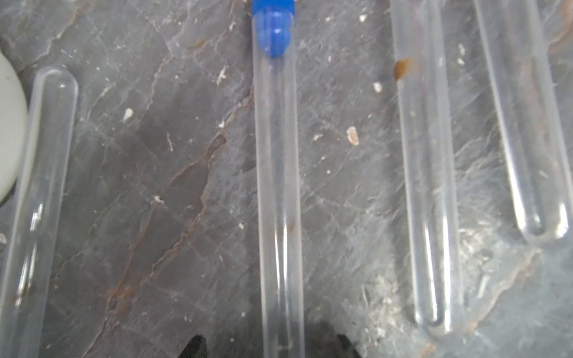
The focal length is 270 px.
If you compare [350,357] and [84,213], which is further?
[84,213]

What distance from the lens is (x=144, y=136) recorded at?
0.105 metres

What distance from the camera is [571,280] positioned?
0.098 m

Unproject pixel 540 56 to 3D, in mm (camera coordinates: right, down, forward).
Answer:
(88, -40, 106)

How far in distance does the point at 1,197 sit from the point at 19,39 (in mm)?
63

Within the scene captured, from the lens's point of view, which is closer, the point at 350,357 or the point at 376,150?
the point at 350,357

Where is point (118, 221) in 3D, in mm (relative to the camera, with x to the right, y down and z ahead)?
(-66, 15, 102)

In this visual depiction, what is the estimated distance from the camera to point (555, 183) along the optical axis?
101 millimetres

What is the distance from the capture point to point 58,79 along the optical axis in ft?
0.349

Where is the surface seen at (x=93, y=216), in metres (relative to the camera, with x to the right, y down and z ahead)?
(-0.076, 0.014, 0.102)

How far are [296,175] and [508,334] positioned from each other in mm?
88

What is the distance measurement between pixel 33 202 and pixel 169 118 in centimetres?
6.3

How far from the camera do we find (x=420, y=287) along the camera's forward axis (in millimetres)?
98

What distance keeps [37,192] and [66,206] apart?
0.044 feet

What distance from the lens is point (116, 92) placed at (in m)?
0.107

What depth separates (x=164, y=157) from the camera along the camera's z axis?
4.10 inches

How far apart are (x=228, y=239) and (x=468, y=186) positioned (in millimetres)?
87

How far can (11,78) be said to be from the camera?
0.325ft

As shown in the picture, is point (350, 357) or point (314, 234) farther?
point (314, 234)

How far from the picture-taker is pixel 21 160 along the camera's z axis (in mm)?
102

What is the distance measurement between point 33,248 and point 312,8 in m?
0.140
